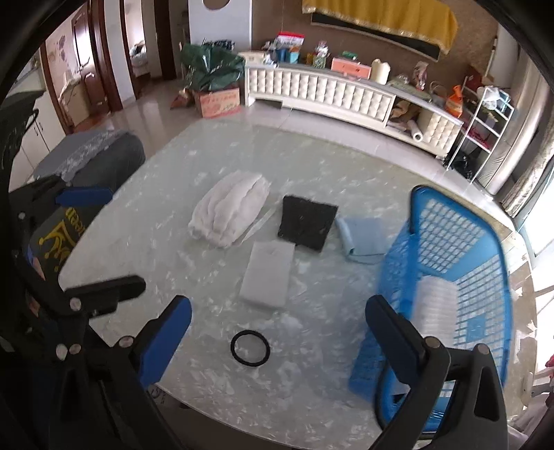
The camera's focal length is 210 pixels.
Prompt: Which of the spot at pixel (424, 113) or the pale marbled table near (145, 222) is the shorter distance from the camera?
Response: pale marbled table near (145, 222)

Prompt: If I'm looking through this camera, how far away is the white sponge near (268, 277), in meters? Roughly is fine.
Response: 0.26

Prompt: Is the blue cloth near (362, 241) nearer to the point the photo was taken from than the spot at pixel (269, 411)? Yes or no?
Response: no

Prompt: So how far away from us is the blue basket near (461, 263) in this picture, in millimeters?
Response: 231

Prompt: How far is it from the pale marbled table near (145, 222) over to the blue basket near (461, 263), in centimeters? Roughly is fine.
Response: 52

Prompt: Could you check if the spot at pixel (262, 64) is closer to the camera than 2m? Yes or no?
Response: yes

